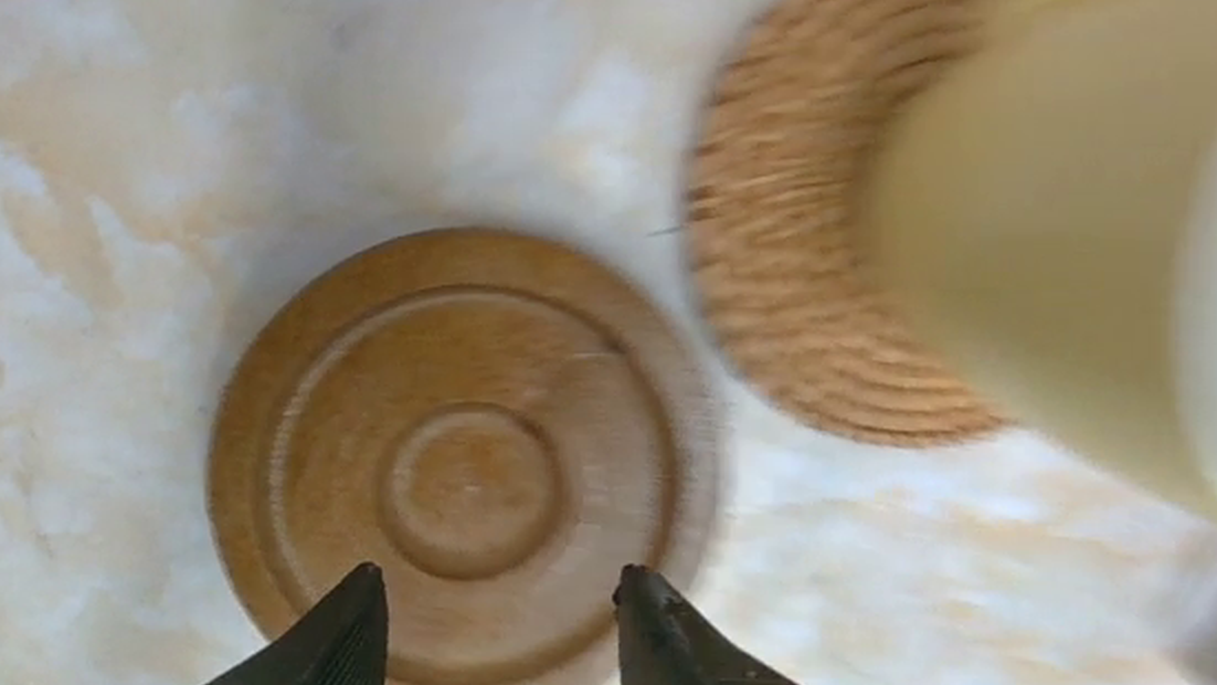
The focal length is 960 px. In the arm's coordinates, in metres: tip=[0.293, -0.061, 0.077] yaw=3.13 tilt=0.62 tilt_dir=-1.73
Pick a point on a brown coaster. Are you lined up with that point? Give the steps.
Brown coaster: pixel (469, 427)
Spot straight below the gripper: (473, 486)
Gap right in the image ≈ -0.001 m
Gap up in the image ≈ 0.013 m
Image right, in the arm's axes = (cos(yaw), sin(yaw)) = (cos(3.13), sin(3.13)) = (-1.000, 0.012)
Image up, in the arm's axes = (-sin(yaw), cos(yaw)) = (-0.012, -1.000)
Move = gap right * image right + gap up * image up = -0.001 * (-1.000, 0.012) + 0.013 * (-0.012, -1.000) = (0.001, -0.013) m
Target = tip + move = (0.293, -0.061) + (0.001, -0.013) = (0.294, -0.074) m
Length of the move = sqrt(0.001^2 + (-0.013)^2) = 0.013 m
Lined up (within 0.02 m)? 0.013 < 0.02, so yes
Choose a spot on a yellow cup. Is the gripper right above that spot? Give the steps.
Yellow cup: pixel (1145, 228)
Spot straight below the gripper: (473, 486)
Gap right in the image ≈ 0.066 m
Gap up in the image ≈ 0.056 m
Image right, in the arm's axes = (cos(yaw), sin(yaw)) = (cos(3.13), sin(3.13)) = (-1.000, 0.012)
Image up, in the arm's axes = (-sin(yaw), cos(yaw)) = (-0.012, -1.000)
Move = gap right * image right + gap up * image up = 0.066 * (-1.000, 0.012) + 0.056 * (-0.012, -1.000) = (-0.067, -0.055) m
Target = tip + move = (0.293, -0.061) + (-0.067, -0.055) = (0.226, -0.116) m
Length of the move = sqrt((-0.067)^2 + (-0.055)^2) = 0.087 m
Lined up (within 0.02 m)? 0.087 >= 0.02, so no
